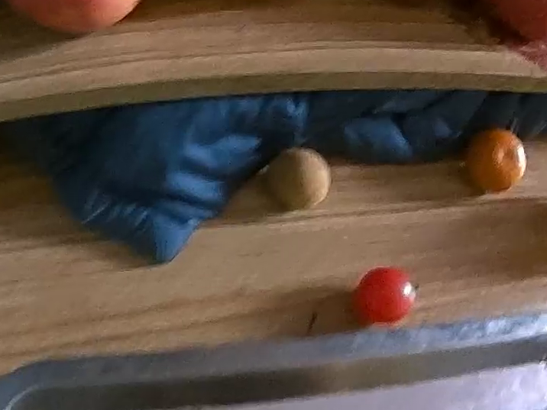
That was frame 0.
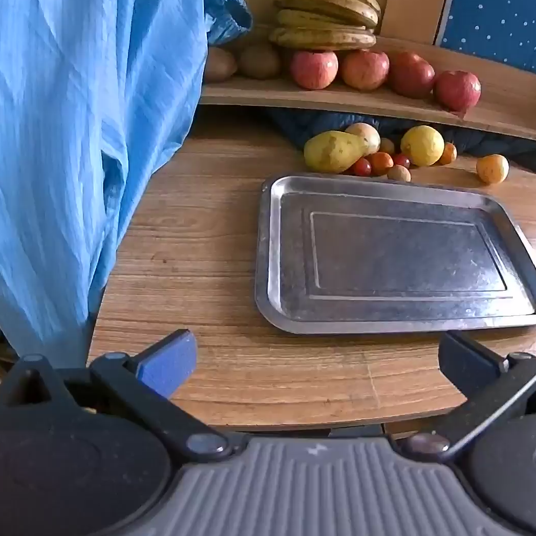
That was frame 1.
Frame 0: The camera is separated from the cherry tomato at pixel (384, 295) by 8.6in.
